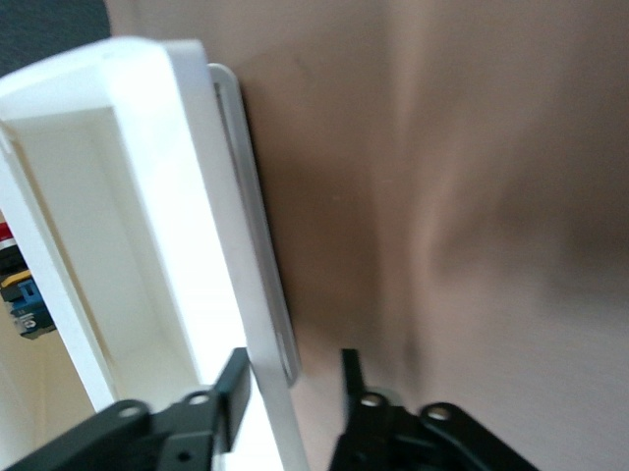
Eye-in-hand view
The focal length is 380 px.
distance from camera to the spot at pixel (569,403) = 6 inches
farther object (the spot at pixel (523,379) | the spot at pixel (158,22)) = The spot at pixel (158,22)
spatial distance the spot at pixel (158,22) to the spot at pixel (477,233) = 15 inches
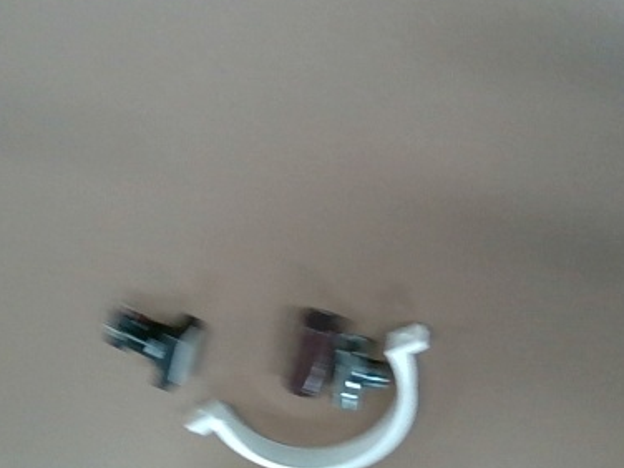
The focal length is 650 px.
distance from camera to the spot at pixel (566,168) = 16 inches
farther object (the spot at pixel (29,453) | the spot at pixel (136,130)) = The spot at pixel (29,453)
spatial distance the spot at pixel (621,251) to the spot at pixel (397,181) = 6 inches
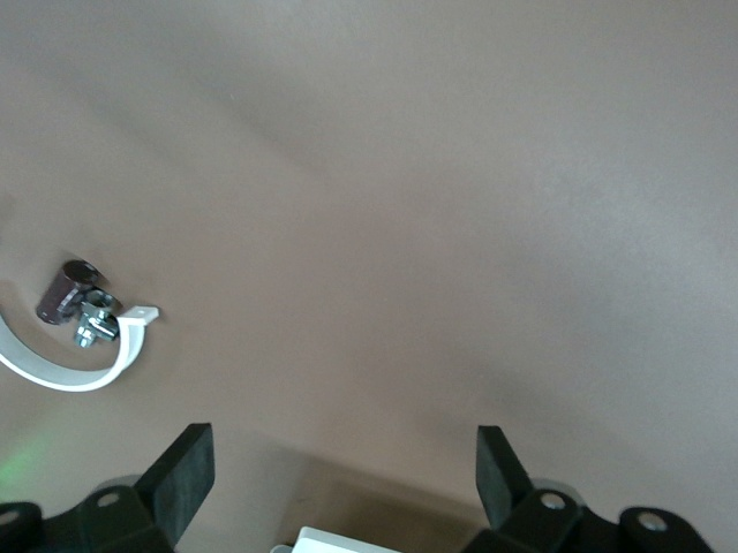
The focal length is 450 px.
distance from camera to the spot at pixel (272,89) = 13 inches
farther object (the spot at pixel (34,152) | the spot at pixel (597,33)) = The spot at pixel (34,152)
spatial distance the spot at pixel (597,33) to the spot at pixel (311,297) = 12 inches
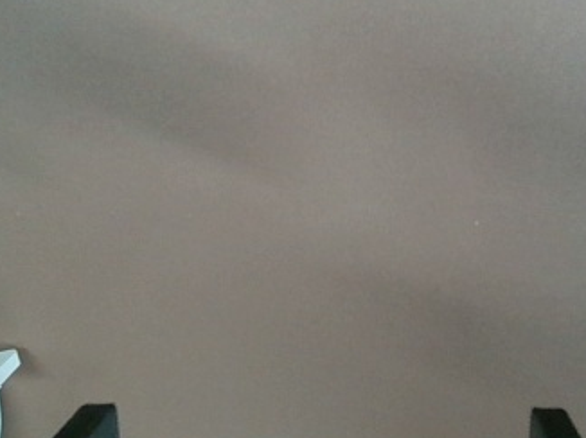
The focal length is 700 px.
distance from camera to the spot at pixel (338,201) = 11 inches
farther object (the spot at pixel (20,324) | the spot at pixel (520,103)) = The spot at pixel (20,324)
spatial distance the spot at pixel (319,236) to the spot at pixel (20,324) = 6 inches
